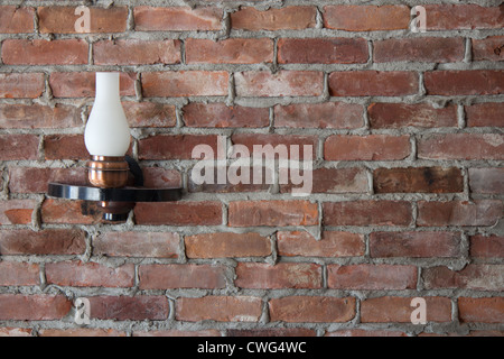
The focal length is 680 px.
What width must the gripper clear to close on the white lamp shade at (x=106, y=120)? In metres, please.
roughly 0.082 m

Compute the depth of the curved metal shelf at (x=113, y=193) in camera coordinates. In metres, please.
It's 1.404 m away.

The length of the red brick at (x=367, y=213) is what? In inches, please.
Best guess, 7.8 in.

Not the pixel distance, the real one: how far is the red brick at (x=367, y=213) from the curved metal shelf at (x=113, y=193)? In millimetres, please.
My estimate is 569 mm.

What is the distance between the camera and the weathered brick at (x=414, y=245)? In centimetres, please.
The weathered brick at (x=414, y=245) sits about 154.2 cm away.

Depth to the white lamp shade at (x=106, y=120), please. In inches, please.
55.4 in from the camera.

